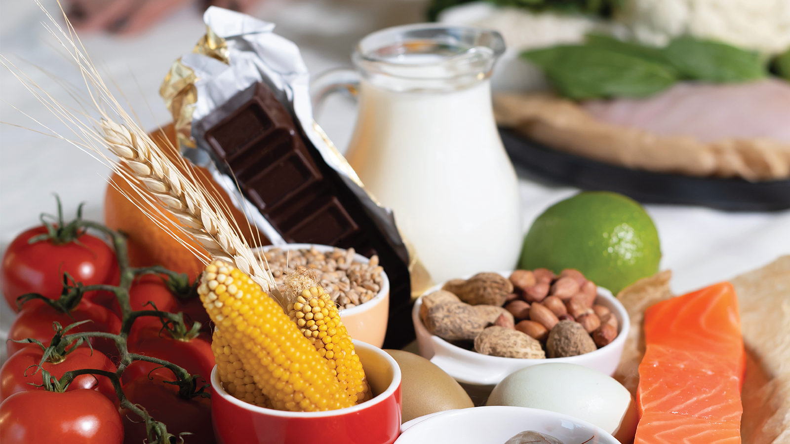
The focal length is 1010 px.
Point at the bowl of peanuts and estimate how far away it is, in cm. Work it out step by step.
Pixel: (516, 327)
Opposite edges: (414, 330), (630, 324)
Size in pixels = sqrt((630 - 414)^2 + (330 - 324)^2) = 216 px
True size: about 9.4 cm
Distance = focal length * true size / size in pixels = 1010 * 9.4 / 216 = 44.0 cm
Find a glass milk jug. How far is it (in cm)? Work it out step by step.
Pixel: (434, 144)
Opposite edges: (397, 28), (477, 270)
Size in pixels = sqrt((477 - 397)^2 + (270 - 28)^2) = 255 px
True size: about 12.4 cm
Distance = focal length * true size / size in pixels = 1010 * 12.4 / 255 = 49.1 cm
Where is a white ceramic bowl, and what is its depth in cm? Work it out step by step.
Pixel: (506, 366)
Opposite edges: (422, 356), (625, 342)
Size in pixels = sqrt((625 - 422)^2 + (356 - 342)^2) = 203 px
True size: about 8.6 cm
Distance = focal length * true size / size in pixels = 1010 * 8.6 / 203 = 42.8 cm
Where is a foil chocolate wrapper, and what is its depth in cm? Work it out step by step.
Pixel: (281, 152)
Opposite edges: (198, 43), (412, 339)
Size in pixels = sqrt((412 - 198)^2 + (339 - 43)^2) = 365 px
True size: about 17.0 cm
Distance = focal length * true size / size in pixels = 1010 * 17.0 / 365 = 47.0 cm
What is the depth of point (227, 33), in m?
0.463
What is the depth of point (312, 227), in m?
0.478
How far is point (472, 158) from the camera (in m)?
0.498
